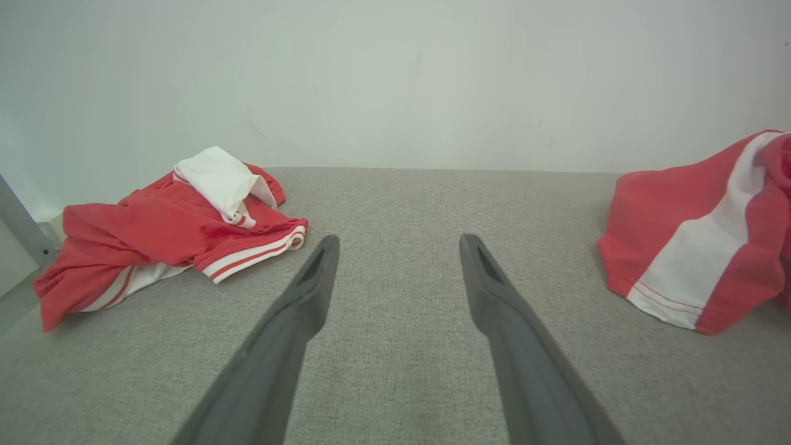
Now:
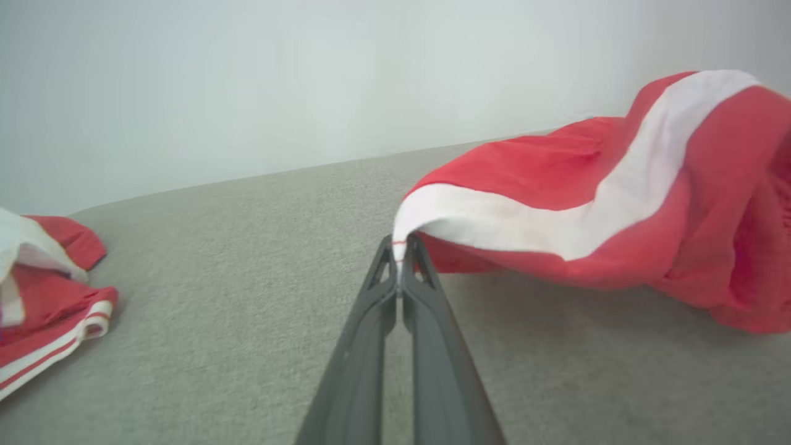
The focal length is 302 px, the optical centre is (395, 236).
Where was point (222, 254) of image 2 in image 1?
[373, 216]
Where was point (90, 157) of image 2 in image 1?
[254, 130]
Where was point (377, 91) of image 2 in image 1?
[492, 115]
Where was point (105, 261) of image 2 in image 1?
[286, 204]
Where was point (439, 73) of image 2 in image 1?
[551, 107]
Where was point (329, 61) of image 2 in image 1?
[457, 84]
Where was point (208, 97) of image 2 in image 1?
[354, 99]
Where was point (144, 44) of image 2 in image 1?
[319, 51]
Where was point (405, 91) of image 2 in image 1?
[517, 119]
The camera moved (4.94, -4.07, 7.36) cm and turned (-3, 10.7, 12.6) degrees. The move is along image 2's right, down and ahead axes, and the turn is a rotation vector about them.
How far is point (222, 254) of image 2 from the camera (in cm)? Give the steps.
Match in image 1: (373, 216)
Lens distortion: small
Corrected for the turn = (373, 216) rotated by (3, -10.7, -12.6) degrees = (309, 211)
Shift in x = 309 - 222 = 87 px
Pixels from centre = 309 - 395 = -86 px
Depth = (focal length * move right - pixels from centre * move ahead) / shift = (302 * 4.94 - (-86) * 7.36) / 87 = (1491.88 - (-632.96)) / 87 = 2124.84 / 87 = 24.4 cm
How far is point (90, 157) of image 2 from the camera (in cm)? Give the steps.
Match in image 1: (254, 130)
Lens distortion: too large to triangulate
Estimated depth ≈ 45.8 cm
